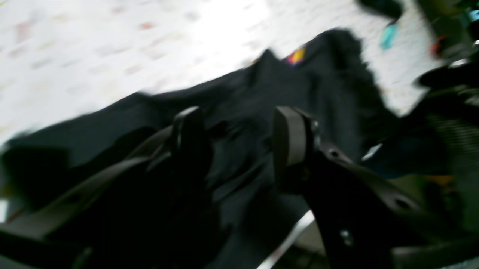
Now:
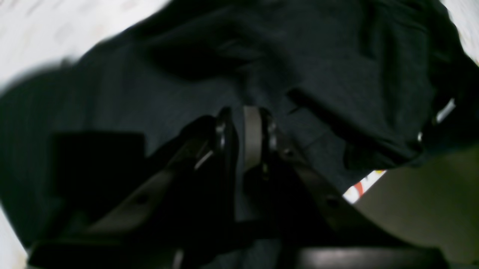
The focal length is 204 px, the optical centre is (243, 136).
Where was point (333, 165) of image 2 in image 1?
hidden
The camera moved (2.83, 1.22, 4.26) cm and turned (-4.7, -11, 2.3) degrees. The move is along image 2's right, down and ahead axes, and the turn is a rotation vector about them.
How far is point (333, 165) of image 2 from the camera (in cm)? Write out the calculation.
Same point in image 1: hidden, so can't triangulate
Estimated depth: about 16.1 cm
